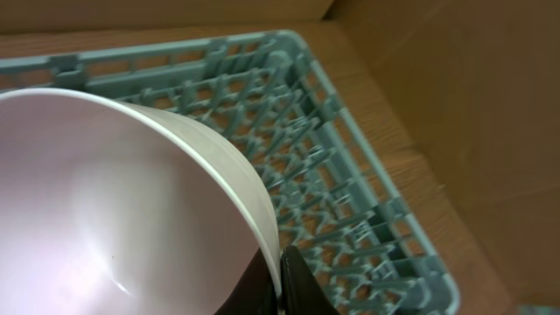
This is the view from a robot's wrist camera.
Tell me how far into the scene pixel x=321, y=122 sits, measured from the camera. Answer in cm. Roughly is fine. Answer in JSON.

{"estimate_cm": 49}

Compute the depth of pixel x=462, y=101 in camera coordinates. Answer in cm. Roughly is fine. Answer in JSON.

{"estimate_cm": 54}

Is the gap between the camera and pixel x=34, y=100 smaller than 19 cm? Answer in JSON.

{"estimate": true}

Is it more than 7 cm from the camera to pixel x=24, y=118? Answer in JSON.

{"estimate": true}

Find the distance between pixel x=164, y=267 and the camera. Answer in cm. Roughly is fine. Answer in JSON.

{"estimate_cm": 14}

